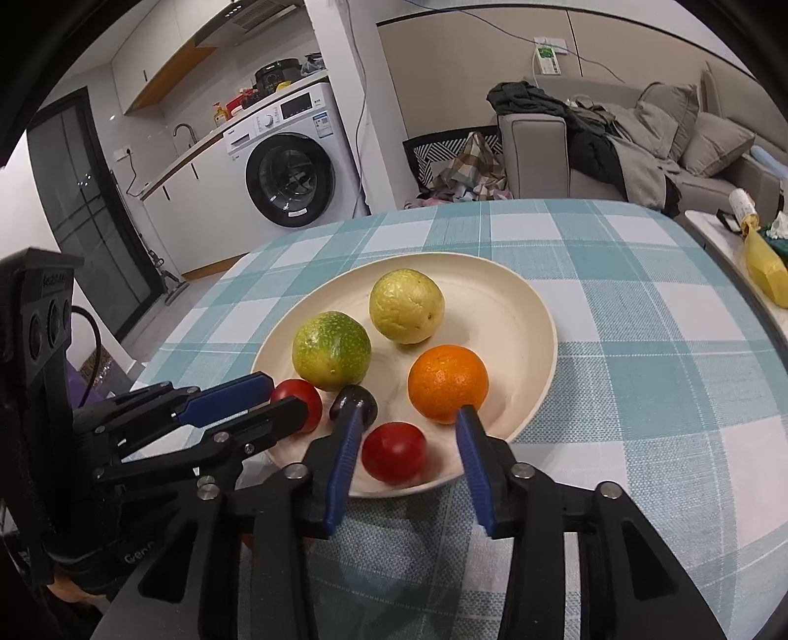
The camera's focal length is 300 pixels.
gripper opening for the green-yellow citrus: 2 inches.
the washing machine seen at (291, 167)–the orange seen at (447, 384) distance: 56 inches.
distant one of the washing machine, the orange: The washing machine.
